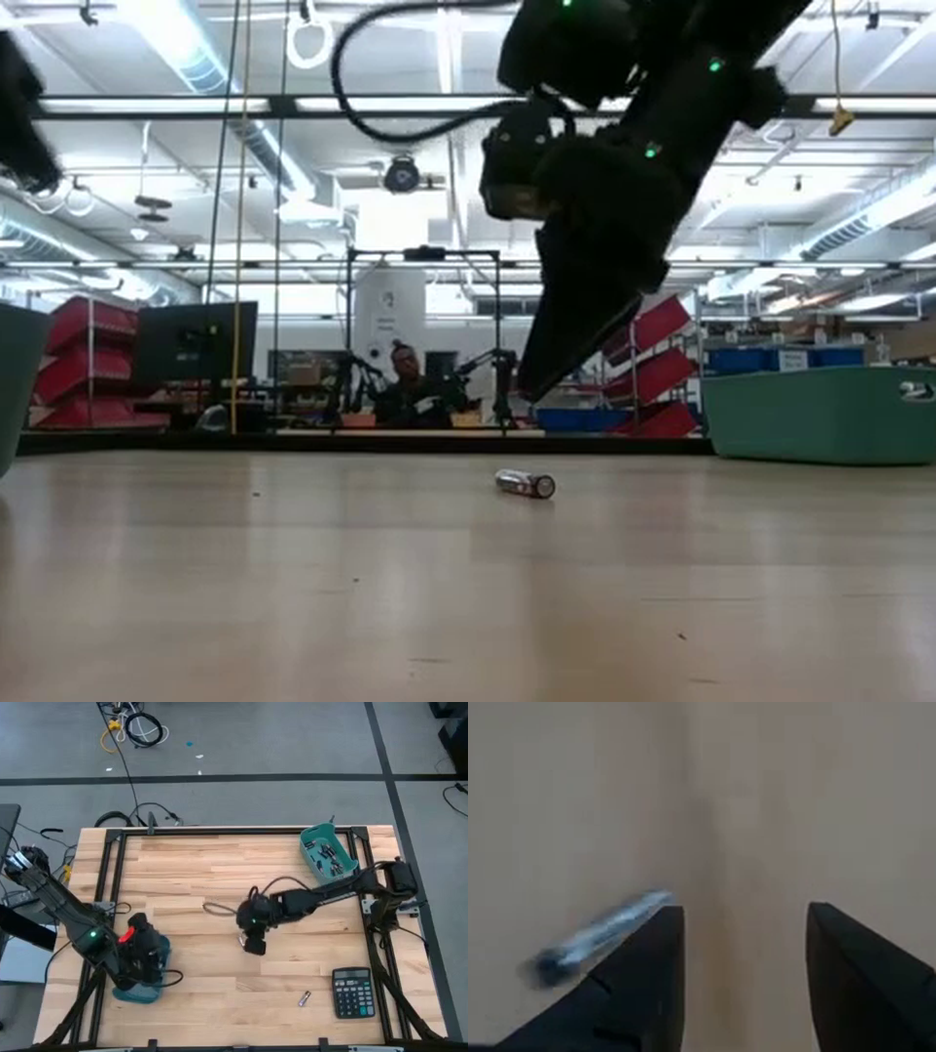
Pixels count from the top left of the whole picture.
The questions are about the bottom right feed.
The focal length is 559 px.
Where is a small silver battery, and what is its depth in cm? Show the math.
Location: (598, 935)
Edges: (532, 979), (672, 894)
Size in pixels = sqrt((672 - 532)**2 + (979 - 894)**2) = 164 px
Real size ~ 4.7 cm
Depth = focal length * real size / size in pixels = 559 * 4.7 / 164 = 16.0 cm
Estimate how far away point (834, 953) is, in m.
0.083
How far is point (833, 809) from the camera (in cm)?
15.9
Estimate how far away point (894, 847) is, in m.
0.156
